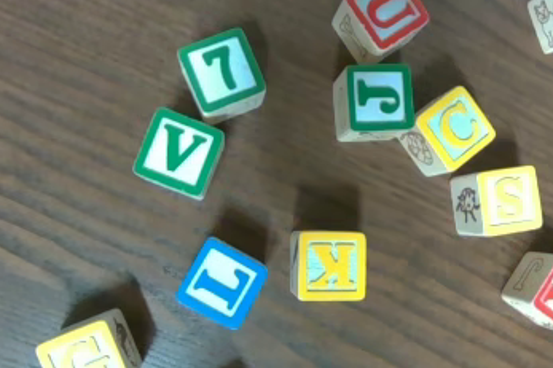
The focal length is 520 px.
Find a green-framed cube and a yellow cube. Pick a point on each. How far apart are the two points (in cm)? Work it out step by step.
Green-framed cube: pixel (184, 142), depth ≈ 21.7 cm
Yellow cube: pixel (329, 252), depth ≈ 22.7 cm
Gap across the image ≈ 7.7 cm
Depth gap = 22.7 - 21.7 = 1.0 cm
Distance = √(gap across the image² + depth gap²) = √(7.7² + 1.0²) = 7.8 cm
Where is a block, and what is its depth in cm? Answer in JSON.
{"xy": [88, 359], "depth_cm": 21.1}
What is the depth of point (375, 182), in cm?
26.2
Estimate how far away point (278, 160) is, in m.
0.254
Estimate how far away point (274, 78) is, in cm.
25.4
